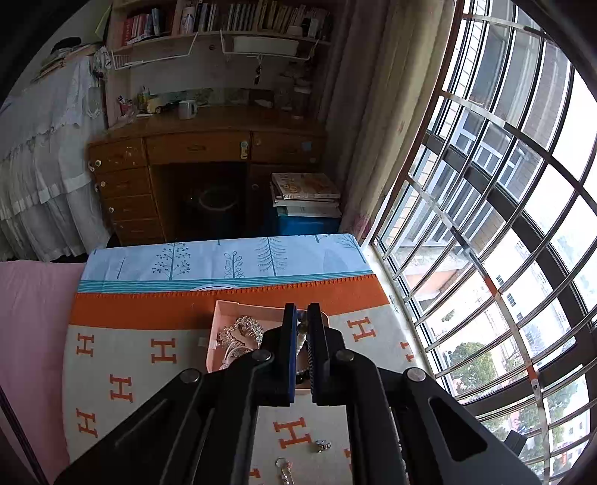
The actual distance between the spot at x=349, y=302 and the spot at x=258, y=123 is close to 88 cm.
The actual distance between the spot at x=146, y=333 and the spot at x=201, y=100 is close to 138 cm.
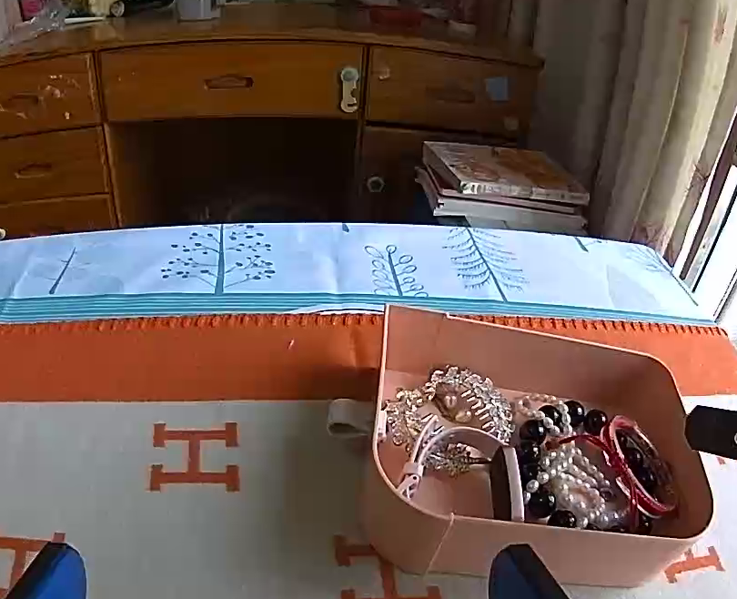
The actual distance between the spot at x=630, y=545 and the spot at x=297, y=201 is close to 129 cm.
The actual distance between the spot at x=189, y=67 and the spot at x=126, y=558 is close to 93 cm.
